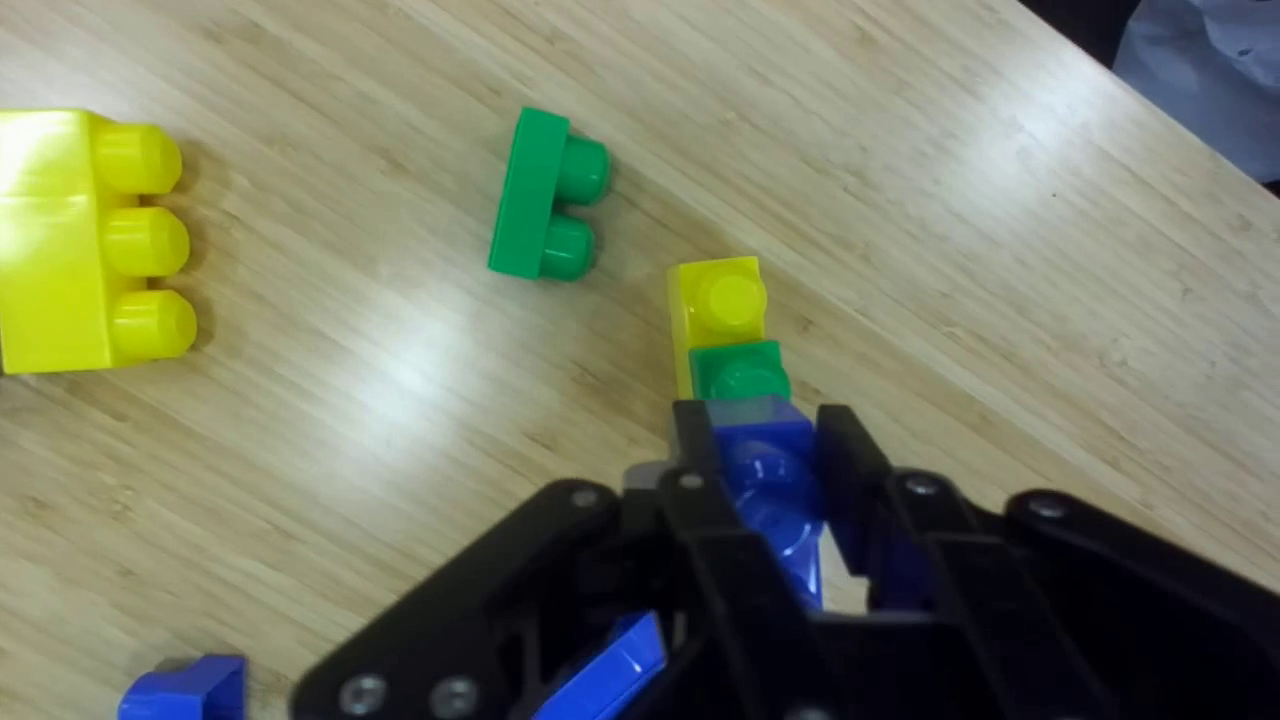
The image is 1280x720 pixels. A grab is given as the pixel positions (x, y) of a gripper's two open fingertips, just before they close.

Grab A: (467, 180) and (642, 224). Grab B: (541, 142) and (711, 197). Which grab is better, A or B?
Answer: A

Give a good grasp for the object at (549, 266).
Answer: [[486, 190], [624, 222]]

